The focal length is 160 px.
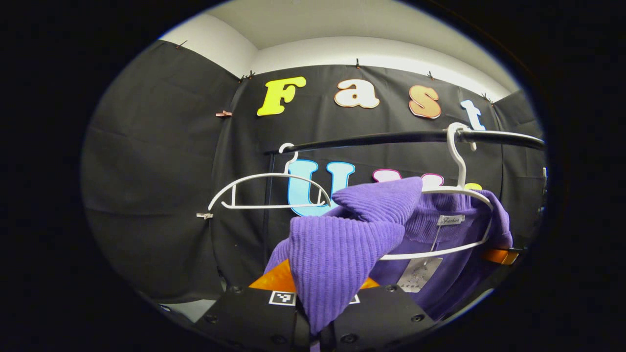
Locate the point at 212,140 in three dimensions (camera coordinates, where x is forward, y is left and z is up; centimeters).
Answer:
(87.5, 66.3, 28.6)

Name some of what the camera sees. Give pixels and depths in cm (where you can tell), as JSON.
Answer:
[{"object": "black rail", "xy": [391, 139], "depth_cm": 19.7}, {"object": "white hanger", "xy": [461, 177]}, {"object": "purple sweater", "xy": [337, 244]}]

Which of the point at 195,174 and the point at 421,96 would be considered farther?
the point at 195,174

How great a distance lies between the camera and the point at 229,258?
80.9cm

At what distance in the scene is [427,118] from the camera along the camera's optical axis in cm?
57.2

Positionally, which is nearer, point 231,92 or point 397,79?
point 397,79

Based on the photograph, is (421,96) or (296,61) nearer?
(421,96)

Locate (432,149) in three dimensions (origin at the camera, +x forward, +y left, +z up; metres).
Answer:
(0.559, -0.563, 0.152)

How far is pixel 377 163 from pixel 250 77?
125.1 centimetres

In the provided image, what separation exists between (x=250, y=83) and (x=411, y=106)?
115.3cm

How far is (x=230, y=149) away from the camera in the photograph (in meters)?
0.909

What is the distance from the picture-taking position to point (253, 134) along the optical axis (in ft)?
2.825

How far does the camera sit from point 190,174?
720mm

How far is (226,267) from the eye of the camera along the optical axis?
31.64 inches

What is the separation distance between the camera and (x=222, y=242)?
83.9cm

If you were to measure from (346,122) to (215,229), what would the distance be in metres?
1.097

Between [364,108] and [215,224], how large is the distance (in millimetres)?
1205

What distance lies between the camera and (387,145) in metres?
0.635
